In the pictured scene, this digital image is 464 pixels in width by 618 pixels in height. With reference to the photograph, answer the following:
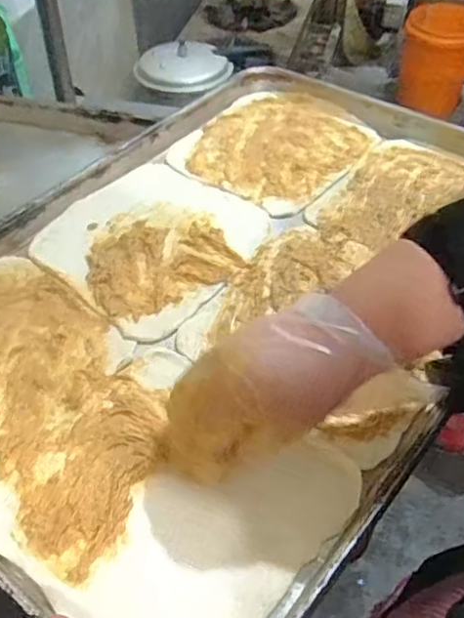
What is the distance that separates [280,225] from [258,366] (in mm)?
262

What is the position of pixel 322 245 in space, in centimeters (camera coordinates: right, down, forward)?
(7.9, -5.3, 54.6)

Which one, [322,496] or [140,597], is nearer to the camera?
[140,597]

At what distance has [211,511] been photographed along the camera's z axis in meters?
0.366

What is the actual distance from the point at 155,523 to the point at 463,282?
0.228 metres

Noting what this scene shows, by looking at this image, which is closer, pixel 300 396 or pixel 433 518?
pixel 300 396

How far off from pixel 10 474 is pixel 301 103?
1.796ft

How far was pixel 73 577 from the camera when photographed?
1.083 feet

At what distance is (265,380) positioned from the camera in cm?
32.5

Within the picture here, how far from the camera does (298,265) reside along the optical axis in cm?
52.7

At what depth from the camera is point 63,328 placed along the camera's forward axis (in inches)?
18.46

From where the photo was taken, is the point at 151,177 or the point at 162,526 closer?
the point at 162,526

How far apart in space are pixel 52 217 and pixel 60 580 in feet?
1.158

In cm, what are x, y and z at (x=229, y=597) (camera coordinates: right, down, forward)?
(-0.3, 16.9, 32.5)

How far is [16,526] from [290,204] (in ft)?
1.273

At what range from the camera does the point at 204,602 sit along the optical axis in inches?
12.68

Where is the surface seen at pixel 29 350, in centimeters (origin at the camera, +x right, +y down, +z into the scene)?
(-15.9, 3.4, 44.8)

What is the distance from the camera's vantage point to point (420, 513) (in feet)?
4.622

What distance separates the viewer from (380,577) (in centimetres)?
131.5

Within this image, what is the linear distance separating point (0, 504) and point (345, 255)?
1.144 ft

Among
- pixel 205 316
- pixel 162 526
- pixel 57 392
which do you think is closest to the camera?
pixel 162 526

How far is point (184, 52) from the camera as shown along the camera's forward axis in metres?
1.791

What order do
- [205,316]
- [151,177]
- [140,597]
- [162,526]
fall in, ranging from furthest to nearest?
1. [151,177]
2. [205,316]
3. [162,526]
4. [140,597]
